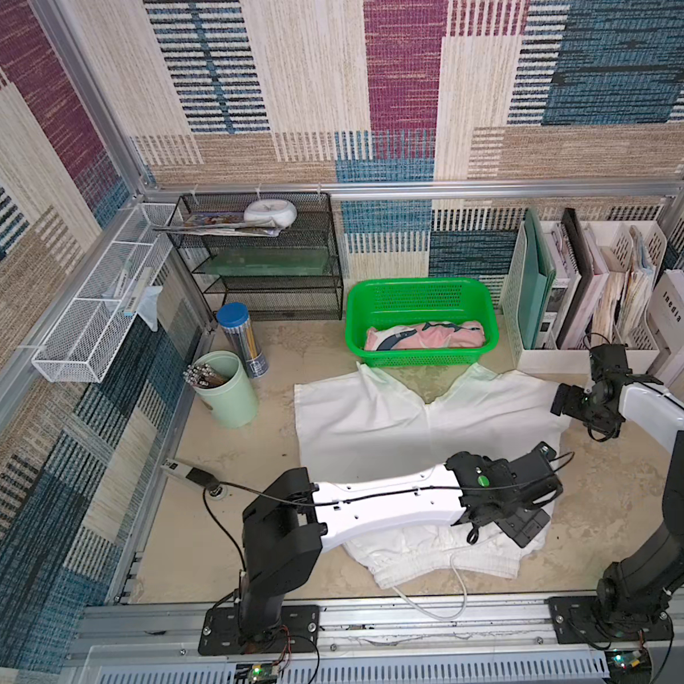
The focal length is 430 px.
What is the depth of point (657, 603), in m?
0.643
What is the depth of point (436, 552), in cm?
81.6
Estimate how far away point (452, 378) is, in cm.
108.6
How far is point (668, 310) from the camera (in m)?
0.987
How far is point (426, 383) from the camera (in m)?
1.078
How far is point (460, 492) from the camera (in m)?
0.519
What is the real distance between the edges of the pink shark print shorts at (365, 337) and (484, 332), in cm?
29.7
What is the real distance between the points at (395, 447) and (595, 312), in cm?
56.1
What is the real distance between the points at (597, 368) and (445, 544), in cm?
43.3
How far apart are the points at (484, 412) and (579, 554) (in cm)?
34.1
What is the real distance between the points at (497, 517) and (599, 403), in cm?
31.0
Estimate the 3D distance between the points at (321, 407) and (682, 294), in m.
0.852
